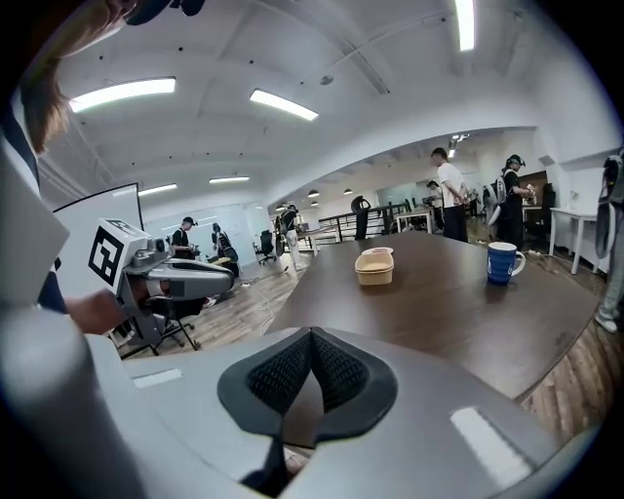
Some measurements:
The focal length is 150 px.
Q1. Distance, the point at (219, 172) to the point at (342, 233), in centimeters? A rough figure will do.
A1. About 461 cm.

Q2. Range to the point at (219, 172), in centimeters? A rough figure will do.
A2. About 421 cm.

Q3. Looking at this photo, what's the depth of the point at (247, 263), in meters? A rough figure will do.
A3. About 5.07 m.

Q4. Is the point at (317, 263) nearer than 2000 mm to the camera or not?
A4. Yep.

